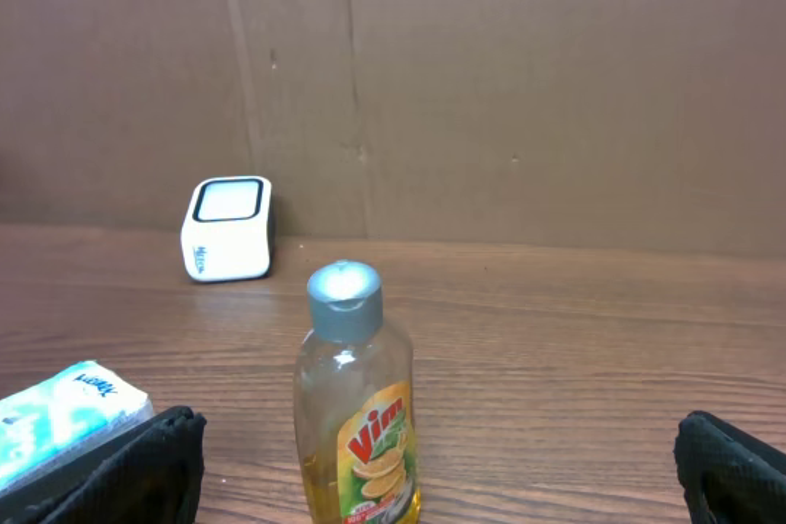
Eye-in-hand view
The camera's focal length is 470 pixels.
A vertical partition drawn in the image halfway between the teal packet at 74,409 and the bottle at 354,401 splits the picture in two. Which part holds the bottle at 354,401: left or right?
right
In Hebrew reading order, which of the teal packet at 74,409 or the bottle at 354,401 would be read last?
the teal packet
